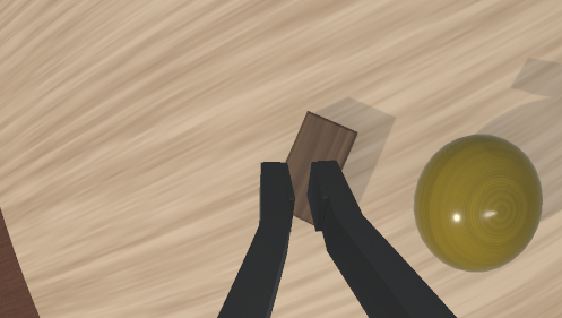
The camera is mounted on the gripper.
### Tell me the distance from the viewpoint to the block seen at column 316, row 147. Measure in meters.
The camera is 0.223 m from the block seen at column 316, row 147.

### Distance, the block seen at column 316, row 147 to point column 252, row 230? Measure in meters.
approx 0.067 m

### depth of the ball seen at column 477, row 203
Measure in meters.
0.163 m or so.

